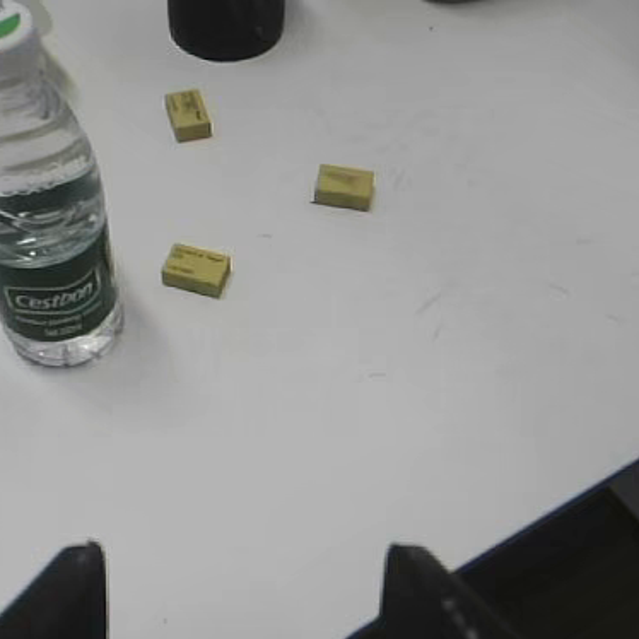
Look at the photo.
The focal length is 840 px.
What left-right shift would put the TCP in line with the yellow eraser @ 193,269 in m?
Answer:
Left: 0.020 m.
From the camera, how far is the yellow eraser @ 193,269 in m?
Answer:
0.436 m.
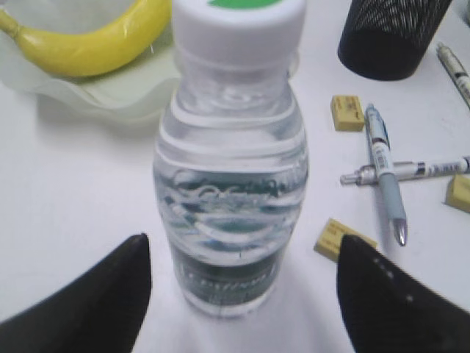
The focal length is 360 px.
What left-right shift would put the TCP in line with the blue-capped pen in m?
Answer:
Right: 0.101 m.
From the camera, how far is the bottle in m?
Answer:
0.107 m.
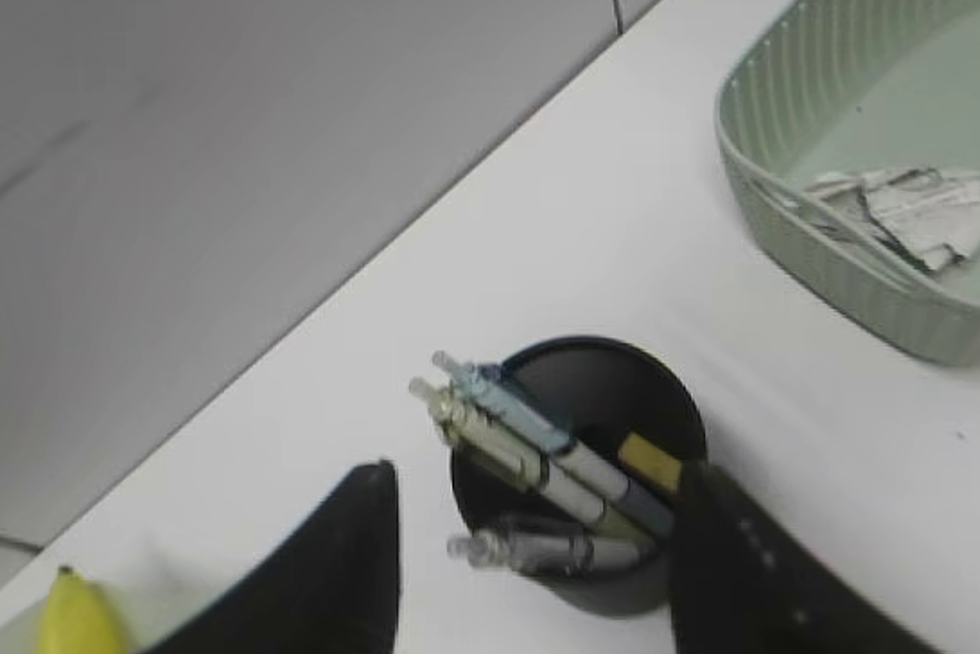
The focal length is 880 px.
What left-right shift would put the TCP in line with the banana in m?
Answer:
Left: 0.162 m.
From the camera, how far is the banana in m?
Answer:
0.329 m.
